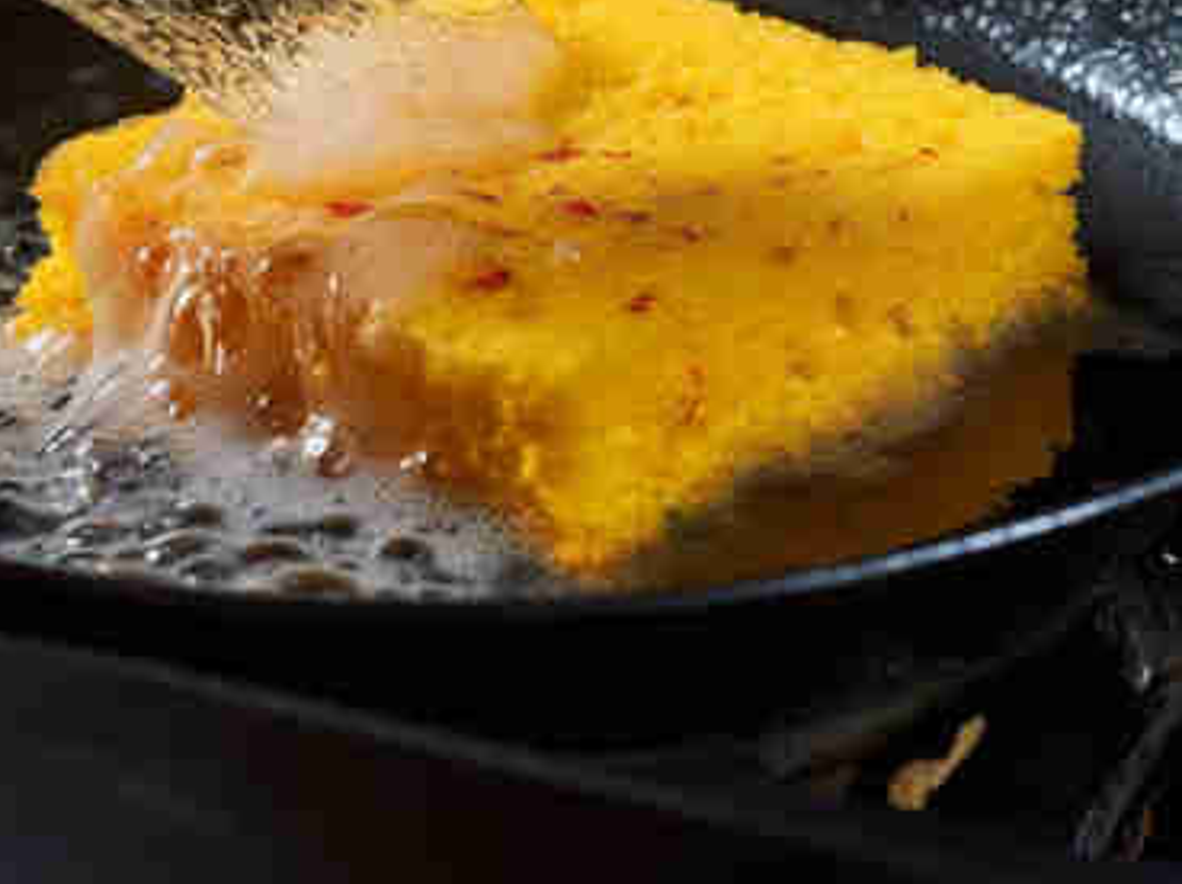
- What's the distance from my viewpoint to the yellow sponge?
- 37.2 cm
